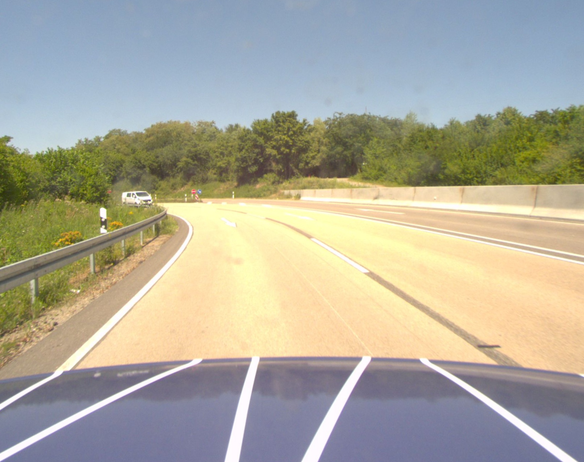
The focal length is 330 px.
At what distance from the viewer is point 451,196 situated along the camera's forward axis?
55.2 feet

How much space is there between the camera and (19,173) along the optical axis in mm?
18056

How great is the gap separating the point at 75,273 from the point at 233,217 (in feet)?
42.3

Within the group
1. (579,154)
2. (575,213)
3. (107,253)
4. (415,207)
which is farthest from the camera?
(579,154)

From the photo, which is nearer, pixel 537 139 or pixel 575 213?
pixel 575 213

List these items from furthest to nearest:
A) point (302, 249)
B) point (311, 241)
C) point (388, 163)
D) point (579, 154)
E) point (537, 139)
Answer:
point (388, 163) > point (537, 139) > point (579, 154) > point (311, 241) > point (302, 249)

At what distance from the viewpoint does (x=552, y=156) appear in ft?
88.7

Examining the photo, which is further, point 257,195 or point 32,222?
point 257,195

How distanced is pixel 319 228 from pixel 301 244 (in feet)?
11.2

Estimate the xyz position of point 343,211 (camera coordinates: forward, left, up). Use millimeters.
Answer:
(19711, -2901, 1177)

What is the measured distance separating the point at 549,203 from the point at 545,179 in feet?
64.8

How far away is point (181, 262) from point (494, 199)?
1293cm

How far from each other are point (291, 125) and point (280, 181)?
9.61 metres

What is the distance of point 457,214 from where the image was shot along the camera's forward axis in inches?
624

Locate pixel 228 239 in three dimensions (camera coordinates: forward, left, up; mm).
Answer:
(11150, 2218, -273)

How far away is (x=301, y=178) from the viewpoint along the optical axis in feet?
158

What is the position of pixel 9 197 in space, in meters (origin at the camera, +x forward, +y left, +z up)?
(16.53, 15.76, 1.80)

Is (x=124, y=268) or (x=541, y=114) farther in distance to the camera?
(x=541, y=114)

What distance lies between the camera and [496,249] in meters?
8.09

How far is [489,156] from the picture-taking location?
111ft

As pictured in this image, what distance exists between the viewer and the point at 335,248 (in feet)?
29.3

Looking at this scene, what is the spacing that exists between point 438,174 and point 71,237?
36444 mm

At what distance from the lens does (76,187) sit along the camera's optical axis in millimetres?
22735
